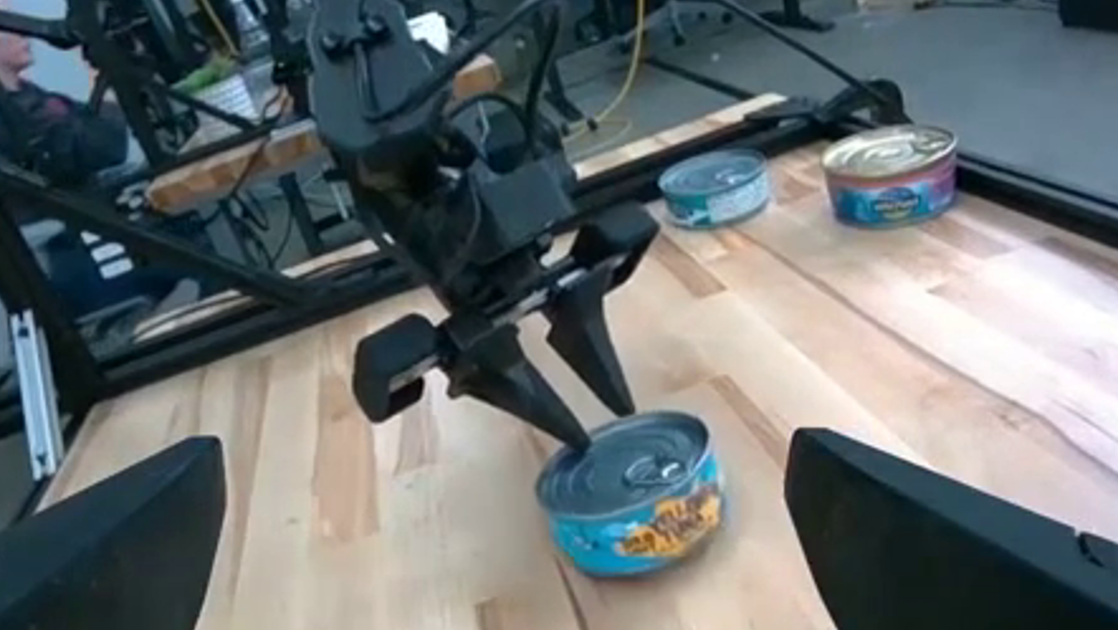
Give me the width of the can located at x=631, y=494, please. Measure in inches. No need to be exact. My estimate is 3 in.
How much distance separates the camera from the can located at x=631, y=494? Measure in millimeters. The can located at x=631, y=494 sits about 365 mm away.
